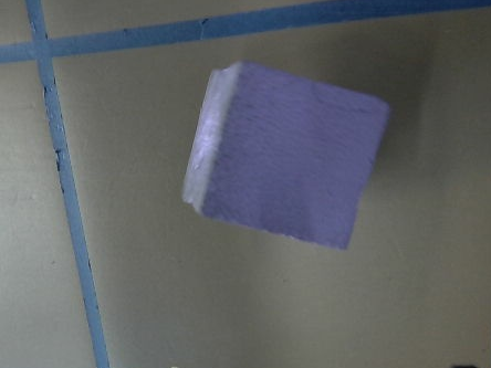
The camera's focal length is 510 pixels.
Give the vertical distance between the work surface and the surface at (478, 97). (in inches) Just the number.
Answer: 0.0
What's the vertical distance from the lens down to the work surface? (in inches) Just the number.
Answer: 10.0
